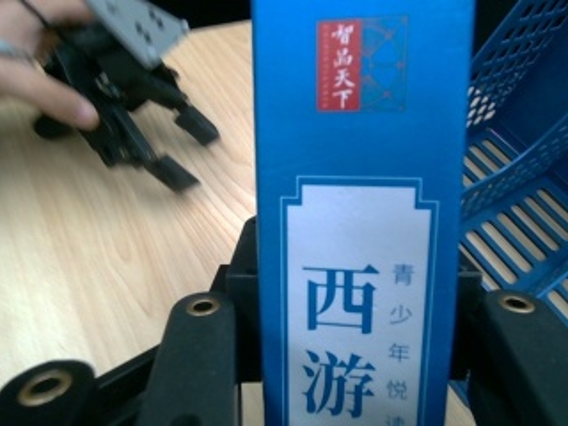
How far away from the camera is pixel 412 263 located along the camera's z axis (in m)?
0.065

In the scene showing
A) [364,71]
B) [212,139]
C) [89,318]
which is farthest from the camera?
[212,139]

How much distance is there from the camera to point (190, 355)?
0.060 metres

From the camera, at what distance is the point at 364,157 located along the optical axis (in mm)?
63

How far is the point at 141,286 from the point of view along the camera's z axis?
0.294 m

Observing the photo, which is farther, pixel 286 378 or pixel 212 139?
pixel 212 139

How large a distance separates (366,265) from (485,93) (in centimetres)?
37.0

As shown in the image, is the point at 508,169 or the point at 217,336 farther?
the point at 508,169

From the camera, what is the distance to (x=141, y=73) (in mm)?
304

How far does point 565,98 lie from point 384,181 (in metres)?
0.411

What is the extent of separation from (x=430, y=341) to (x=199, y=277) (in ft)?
0.841

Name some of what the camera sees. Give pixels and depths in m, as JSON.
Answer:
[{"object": "blue book", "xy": [362, 205], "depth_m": 0.065}]

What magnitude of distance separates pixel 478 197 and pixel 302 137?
11.81 inches

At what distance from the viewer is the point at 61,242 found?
1.011ft

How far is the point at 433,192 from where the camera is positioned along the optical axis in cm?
6.2

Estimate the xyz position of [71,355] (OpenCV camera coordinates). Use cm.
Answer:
(-13.9, 9.4, 25.9)

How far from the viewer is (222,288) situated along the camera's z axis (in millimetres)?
84

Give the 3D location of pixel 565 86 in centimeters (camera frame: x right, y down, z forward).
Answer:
(27.4, -12.4, 35.9)
